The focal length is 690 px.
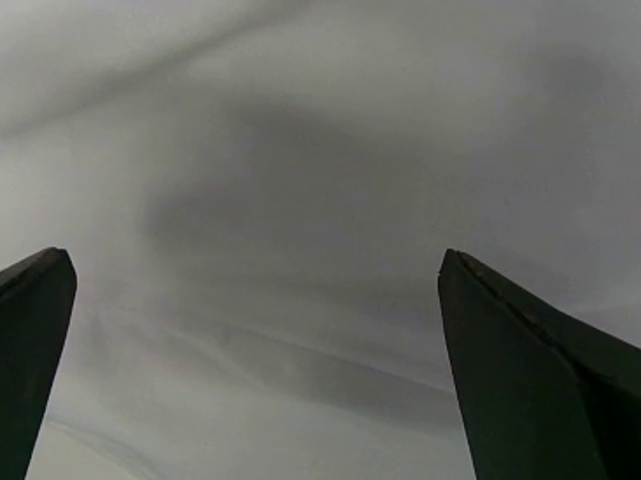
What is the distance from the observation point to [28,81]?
16.9cm

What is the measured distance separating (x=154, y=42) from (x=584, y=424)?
0.399ft

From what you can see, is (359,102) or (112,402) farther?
(112,402)

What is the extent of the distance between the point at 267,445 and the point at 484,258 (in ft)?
0.345

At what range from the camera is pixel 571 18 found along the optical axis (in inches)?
5.42

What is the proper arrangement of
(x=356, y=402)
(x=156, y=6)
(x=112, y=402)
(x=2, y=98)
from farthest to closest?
1. (x=112, y=402)
2. (x=356, y=402)
3. (x=2, y=98)
4. (x=156, y=6)

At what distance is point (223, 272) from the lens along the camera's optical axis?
0.636ft

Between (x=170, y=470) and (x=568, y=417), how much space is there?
0.196m

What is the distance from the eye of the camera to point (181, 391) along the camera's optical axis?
22.7cm

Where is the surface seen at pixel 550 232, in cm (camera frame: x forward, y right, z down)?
(16.7, 5.5, -0.2)

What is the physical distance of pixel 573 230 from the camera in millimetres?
166

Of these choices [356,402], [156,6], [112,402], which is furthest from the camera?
[112,402]

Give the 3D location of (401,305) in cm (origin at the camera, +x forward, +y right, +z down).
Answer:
(18.9, 2.2, 1.7)

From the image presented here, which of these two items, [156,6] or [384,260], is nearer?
[156,6]

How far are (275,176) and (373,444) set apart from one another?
0.099 m

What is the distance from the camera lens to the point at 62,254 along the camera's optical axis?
142mm

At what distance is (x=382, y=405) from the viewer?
0.697 feet

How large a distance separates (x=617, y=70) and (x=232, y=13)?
83mm

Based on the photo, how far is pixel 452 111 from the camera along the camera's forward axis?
0.504 ft

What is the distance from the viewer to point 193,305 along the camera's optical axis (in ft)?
0.668

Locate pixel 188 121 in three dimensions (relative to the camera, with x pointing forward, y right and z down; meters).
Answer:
(0.168, -0.033, -0.029)

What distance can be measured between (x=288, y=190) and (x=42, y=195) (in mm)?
72

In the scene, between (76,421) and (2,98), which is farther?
(76,421)
